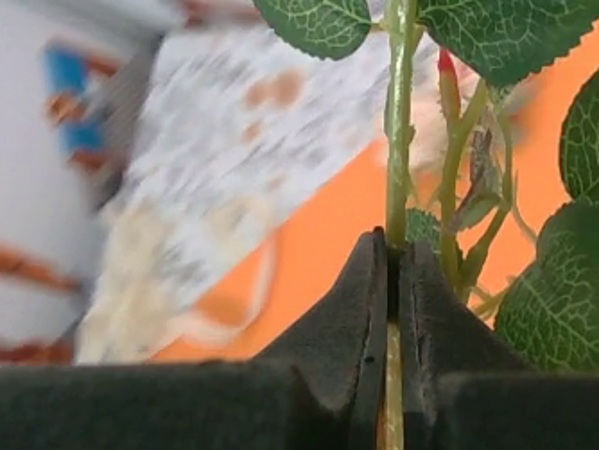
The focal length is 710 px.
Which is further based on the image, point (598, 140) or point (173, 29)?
point (173, 29)

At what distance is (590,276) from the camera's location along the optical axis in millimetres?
112

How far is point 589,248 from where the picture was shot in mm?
112

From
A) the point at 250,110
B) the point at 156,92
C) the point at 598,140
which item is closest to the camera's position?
the point at 598,140

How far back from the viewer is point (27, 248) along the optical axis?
0.825 m

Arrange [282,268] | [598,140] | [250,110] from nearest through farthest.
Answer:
[598,140]
[282,268]
[250,110]

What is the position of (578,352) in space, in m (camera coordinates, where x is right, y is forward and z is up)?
(0.047, 0.115, -0.022)

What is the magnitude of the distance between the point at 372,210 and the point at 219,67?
27.5 centimetres

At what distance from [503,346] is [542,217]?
395mm

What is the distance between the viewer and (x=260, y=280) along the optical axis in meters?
0.636

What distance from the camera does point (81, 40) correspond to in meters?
0.833

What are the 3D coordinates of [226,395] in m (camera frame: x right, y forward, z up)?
(-0.003, 0.035, -0.008)

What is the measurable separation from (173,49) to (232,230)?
0.256 m

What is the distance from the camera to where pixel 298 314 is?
1.958ft

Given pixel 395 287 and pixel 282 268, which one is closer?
pixel 395 287

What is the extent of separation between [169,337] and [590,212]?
0.625 metres

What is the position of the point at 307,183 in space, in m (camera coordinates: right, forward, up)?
(0.008, 0.620, 0.036)

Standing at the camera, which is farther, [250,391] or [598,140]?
[598,140]

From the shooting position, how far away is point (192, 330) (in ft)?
2.243

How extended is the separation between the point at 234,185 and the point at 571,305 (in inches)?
23.01

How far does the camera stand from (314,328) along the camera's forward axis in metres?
0.096

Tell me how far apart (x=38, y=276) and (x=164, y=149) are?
20.6 cm

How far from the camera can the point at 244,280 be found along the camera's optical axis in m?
0.650
